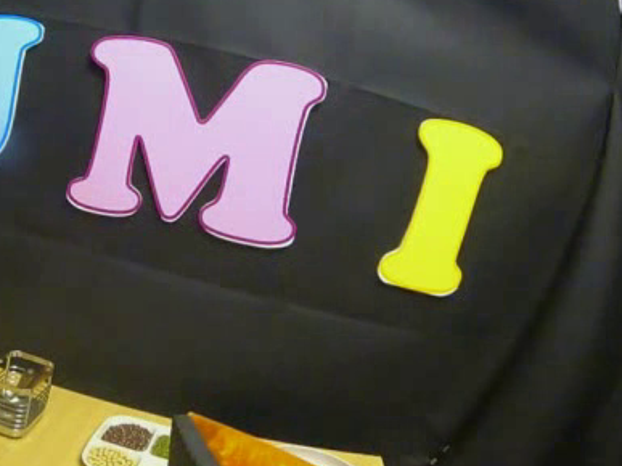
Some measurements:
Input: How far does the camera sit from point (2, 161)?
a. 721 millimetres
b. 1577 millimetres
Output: a
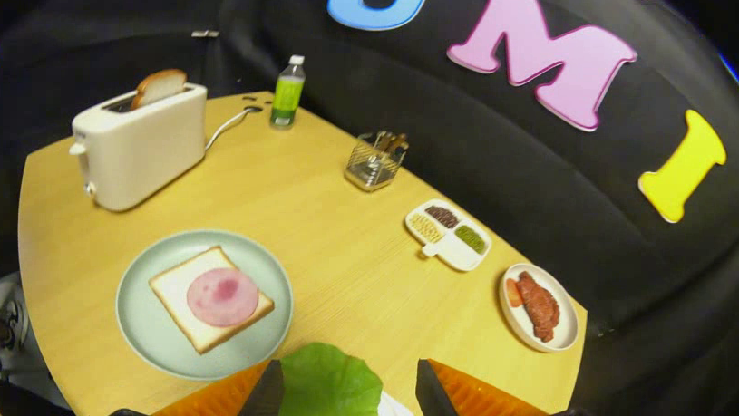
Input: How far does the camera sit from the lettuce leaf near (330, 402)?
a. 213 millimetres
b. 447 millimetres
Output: a
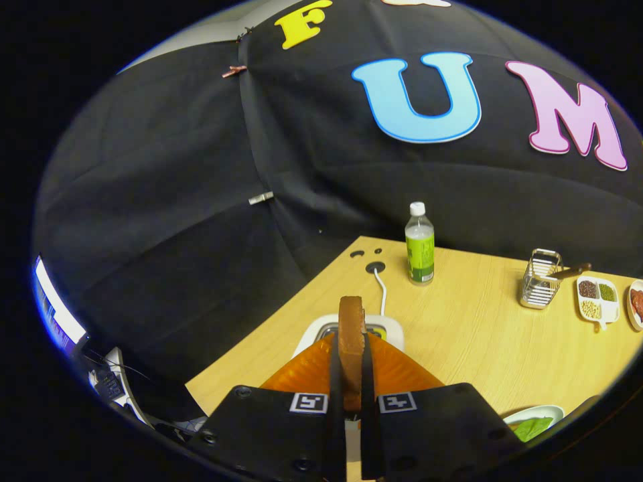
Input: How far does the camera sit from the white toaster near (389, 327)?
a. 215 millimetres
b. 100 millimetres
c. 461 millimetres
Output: a
